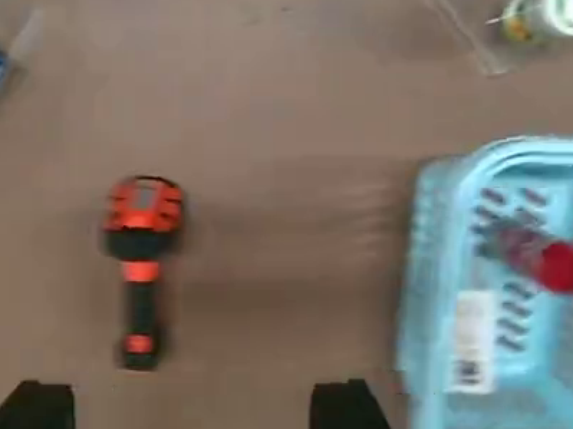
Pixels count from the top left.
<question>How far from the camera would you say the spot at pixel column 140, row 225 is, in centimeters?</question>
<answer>51.5</answer>
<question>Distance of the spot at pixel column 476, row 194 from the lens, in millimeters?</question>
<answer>442</answer>
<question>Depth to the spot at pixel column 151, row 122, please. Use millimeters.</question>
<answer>576</answer>
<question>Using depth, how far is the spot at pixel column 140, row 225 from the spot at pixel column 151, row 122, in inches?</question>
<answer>4.9</answer>
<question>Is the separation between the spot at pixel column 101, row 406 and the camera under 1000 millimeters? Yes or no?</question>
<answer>Yes</answer>
